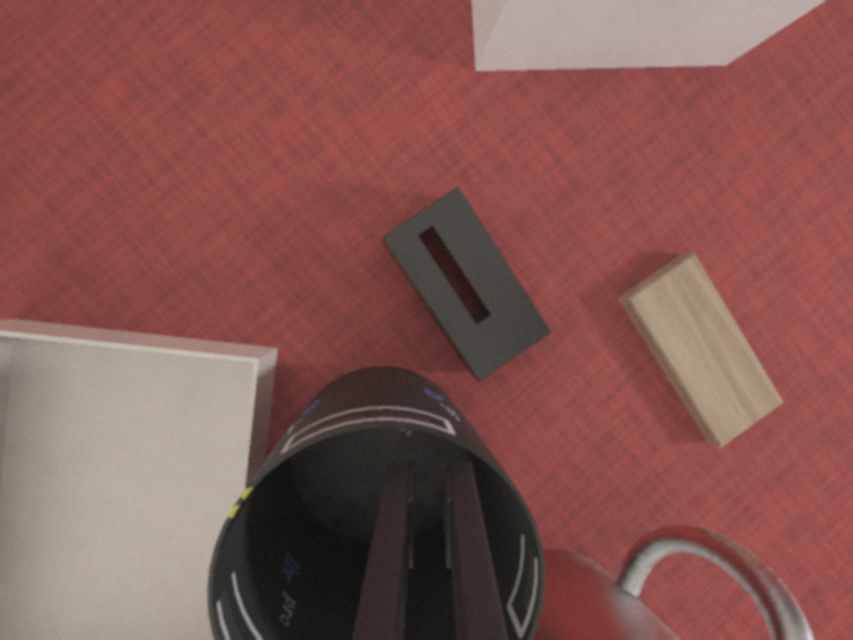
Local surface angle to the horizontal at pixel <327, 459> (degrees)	0
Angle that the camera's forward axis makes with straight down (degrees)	7
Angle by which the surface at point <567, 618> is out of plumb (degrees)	4
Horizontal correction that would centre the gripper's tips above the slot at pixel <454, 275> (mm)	56
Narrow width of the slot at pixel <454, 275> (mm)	7
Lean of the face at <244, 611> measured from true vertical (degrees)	1
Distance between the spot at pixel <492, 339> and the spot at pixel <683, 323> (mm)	87
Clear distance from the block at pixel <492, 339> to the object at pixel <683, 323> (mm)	40
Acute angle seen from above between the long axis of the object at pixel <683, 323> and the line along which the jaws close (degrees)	56
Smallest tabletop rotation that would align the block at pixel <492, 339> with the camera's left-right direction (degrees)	56
